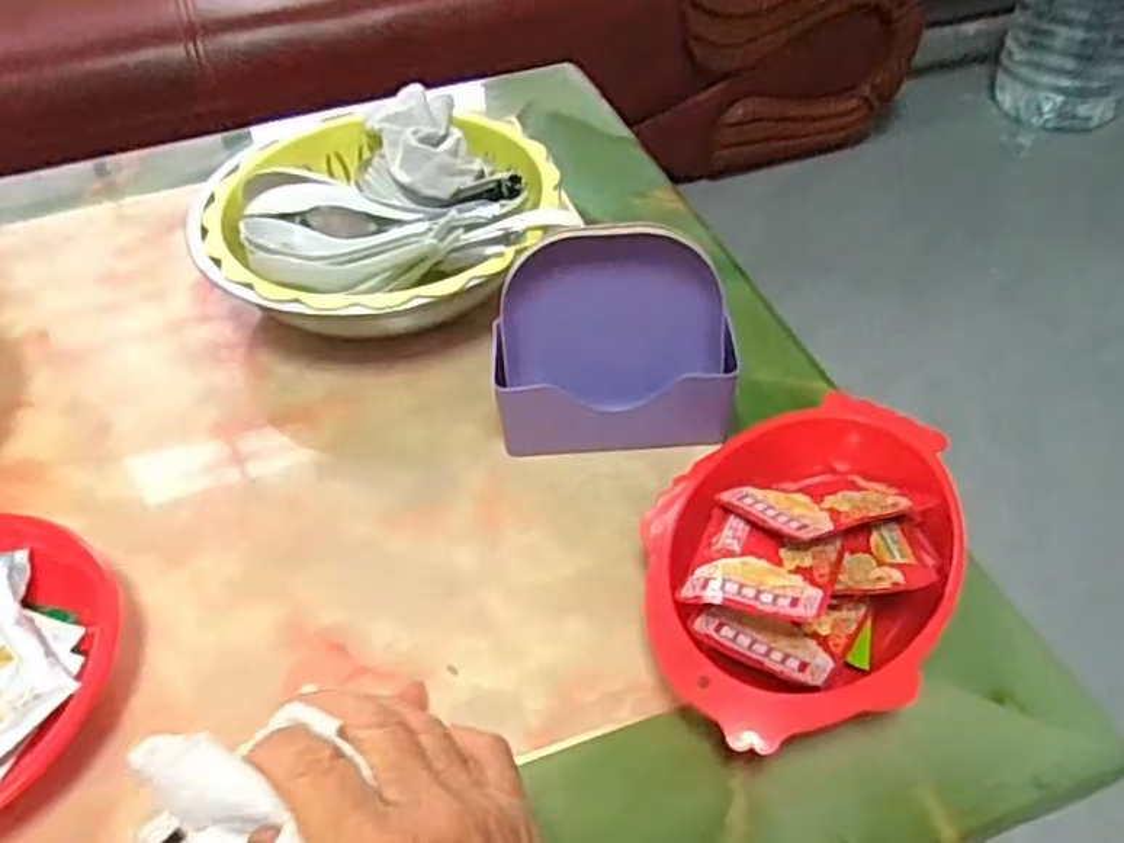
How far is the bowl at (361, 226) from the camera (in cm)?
67.9
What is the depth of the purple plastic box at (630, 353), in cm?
54.7
